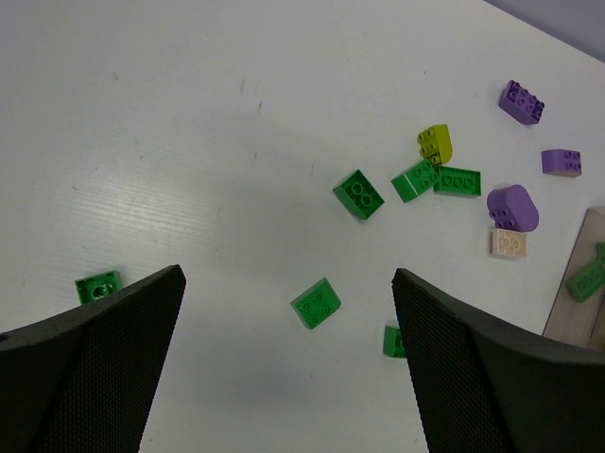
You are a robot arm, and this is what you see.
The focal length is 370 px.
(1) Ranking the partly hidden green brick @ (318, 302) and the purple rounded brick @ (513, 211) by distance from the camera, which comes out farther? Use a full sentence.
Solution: For the partly hidden green brick @ (318, 302) versus the purple rounded brick @ (513, 211), the deeper object is the purple rounded brick.
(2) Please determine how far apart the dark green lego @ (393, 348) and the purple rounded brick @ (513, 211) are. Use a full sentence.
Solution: The dark green lego @ (393, 348) and the purple rounded brick @ (513, 211) are 0.23 meters apart.
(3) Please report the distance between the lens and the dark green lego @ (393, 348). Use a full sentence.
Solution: The distance from the camera to the dark green lego @ (393, 348) is 0.40 meters.
